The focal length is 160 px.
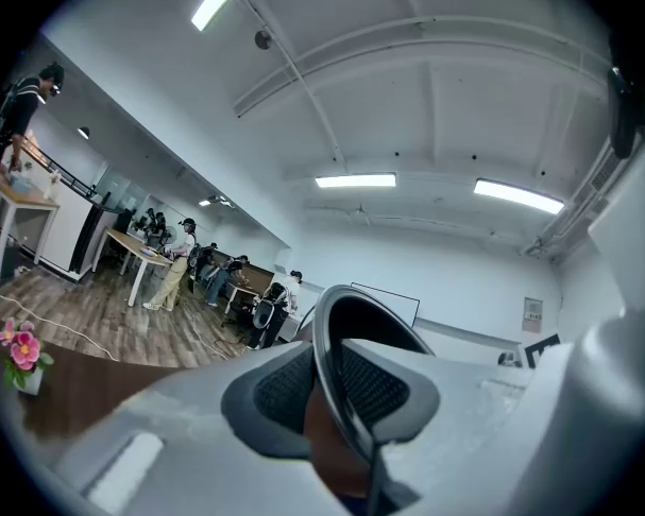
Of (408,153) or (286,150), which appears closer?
(408,153)

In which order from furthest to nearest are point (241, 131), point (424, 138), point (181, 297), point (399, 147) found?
point (181, 297)
point (241, 131)
point (399, 147)
point (424, 138)

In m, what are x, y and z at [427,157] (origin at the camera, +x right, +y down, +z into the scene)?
(1.441, -1.393, 1.775)

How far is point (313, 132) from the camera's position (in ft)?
6.912

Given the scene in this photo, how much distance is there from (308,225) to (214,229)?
400.4 centimetres

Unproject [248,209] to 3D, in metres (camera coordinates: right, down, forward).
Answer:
(-1.335, -0.874, 2.685)

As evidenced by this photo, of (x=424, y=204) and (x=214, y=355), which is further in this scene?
(x=424, y=204)

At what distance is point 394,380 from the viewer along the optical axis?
0.210ft

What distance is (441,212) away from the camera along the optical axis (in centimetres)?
233.6

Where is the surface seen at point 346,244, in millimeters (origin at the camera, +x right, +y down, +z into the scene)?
(514, -279, 3341)

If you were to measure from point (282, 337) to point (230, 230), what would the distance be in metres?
3.967

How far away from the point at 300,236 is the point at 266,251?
1075 mm

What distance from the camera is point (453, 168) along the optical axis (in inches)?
62.90

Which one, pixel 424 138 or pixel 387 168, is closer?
pixel 424 138

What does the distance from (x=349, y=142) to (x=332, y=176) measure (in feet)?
2.120

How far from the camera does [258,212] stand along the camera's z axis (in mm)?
2882

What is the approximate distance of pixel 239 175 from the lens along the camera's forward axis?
241.0 centimetres

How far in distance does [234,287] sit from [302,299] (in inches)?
68.25

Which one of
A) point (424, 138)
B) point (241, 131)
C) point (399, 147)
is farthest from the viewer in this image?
point (241, 131)

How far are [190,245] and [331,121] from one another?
280.4 centimetres

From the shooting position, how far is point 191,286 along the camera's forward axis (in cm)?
233.9

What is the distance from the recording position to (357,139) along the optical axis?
2.004 metres

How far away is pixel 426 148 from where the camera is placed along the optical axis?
166.2 centimetres
